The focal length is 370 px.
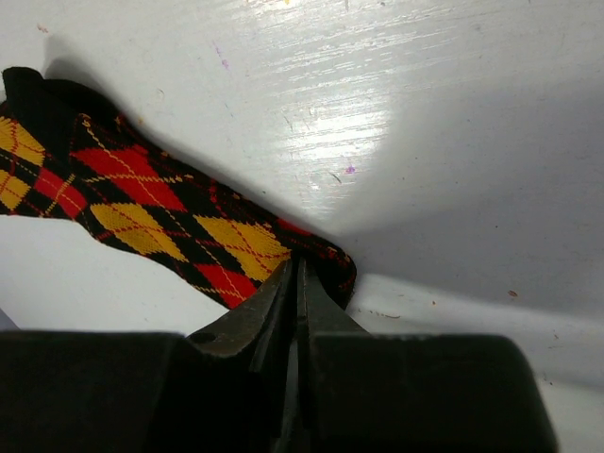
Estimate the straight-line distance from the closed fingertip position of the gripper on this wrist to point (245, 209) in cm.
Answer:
3.2

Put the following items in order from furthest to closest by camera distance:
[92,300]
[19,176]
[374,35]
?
[92,300], [19,176], [374,35]

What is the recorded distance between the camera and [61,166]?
187 millimetres

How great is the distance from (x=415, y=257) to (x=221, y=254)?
0.086 meters

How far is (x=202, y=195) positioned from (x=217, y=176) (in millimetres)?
11

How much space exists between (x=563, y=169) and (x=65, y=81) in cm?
19.0

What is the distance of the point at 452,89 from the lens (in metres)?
0.095

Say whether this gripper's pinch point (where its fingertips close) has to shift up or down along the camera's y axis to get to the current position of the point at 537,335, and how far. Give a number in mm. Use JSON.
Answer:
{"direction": "down", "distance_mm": 19}

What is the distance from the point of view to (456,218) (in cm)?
11.5

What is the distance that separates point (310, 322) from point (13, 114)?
175 mm

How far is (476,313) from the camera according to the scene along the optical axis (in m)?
0.133

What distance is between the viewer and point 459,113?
0.319 feet

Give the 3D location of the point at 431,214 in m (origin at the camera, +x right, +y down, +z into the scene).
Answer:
(0.039, -0.003, 0.118)

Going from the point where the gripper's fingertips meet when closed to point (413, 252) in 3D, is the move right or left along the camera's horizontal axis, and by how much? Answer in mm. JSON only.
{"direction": "right", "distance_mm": 42}

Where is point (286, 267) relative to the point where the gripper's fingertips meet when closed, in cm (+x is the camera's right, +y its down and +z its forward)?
(-0.3, -0.3, -1.5)

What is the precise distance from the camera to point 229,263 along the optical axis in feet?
0.556

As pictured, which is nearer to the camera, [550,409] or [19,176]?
[550,409]

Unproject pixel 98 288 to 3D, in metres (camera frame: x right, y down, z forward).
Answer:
(-0.171, 0.052, 0.298)

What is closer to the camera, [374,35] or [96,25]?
[374,35]

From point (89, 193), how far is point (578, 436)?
24.2cm

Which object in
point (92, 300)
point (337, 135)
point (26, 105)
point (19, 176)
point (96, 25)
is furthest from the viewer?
point (92, 300)

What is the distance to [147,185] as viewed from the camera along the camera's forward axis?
163mm

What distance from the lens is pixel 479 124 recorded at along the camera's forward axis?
0.096m

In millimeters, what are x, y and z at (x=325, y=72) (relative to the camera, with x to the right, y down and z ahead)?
(5, -45, 108)

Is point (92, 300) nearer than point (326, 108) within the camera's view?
No

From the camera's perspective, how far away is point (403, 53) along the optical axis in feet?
0.313

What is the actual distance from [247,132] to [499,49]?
8.3 cm
